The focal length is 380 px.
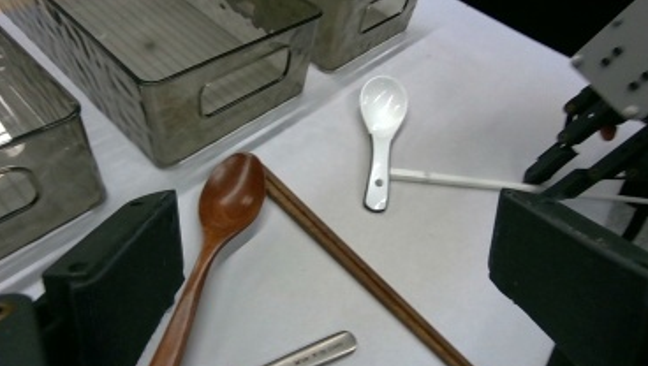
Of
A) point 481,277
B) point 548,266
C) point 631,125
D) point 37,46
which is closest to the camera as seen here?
point 548,266

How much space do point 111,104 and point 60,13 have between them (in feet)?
0.20

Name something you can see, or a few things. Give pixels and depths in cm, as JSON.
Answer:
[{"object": "white ceramic spoon", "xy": [381, 124], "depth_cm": 32.4}, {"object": "brown wooden spoon", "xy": [228, 203], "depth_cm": 23.6}]

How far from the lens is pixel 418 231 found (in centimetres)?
27.7

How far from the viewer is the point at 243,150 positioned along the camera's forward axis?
0.29 meters

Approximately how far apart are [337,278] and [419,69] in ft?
0.85

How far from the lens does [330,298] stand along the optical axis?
23.2 centimetres

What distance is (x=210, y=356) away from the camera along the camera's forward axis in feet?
0.65

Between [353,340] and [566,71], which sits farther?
[566,71]

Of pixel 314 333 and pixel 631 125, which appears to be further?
pixel 631 125

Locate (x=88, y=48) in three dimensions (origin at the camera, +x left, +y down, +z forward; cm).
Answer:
(14.6, -8.4, 22.7)

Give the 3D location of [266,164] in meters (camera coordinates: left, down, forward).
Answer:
(0.043, -0.014, 0.285)

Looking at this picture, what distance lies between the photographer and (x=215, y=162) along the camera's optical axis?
0.903 ft

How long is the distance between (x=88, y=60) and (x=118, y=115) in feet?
0.13

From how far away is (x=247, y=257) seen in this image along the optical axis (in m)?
0.23

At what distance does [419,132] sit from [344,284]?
0.543 ft

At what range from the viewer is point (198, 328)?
20.4 centimetres

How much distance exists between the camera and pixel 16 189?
0.738 feet
